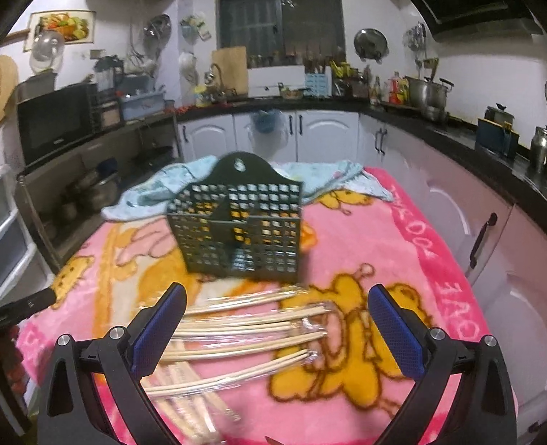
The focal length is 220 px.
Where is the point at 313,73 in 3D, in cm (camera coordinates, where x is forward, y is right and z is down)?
(155.5, 33.3, -126.3)

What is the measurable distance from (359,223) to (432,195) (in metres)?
0.305

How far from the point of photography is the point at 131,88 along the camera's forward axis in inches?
40.55

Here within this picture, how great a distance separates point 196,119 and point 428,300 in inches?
62.82

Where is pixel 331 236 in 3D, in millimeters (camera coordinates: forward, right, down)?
(385, 103, 24)

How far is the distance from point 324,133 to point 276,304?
4.250 feet

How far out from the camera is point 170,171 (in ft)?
2.317

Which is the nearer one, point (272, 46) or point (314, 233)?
point (314, 233)

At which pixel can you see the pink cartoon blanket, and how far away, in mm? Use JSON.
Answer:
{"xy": [406, 240], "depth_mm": 348}

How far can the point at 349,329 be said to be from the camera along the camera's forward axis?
9.08 inches

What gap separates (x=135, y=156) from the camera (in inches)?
53.13

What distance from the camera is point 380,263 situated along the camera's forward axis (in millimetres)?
314

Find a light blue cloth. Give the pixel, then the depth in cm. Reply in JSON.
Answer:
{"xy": [149, 197], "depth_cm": 52.6}

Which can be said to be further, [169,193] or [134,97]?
[134,97]

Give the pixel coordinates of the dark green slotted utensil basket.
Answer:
(240, 229)

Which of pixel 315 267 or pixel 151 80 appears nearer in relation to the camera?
pixel 315 267

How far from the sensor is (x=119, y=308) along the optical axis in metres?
0.261

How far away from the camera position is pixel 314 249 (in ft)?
1.172

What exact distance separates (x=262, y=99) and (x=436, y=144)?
1474mm

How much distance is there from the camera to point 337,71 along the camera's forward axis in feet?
4.756
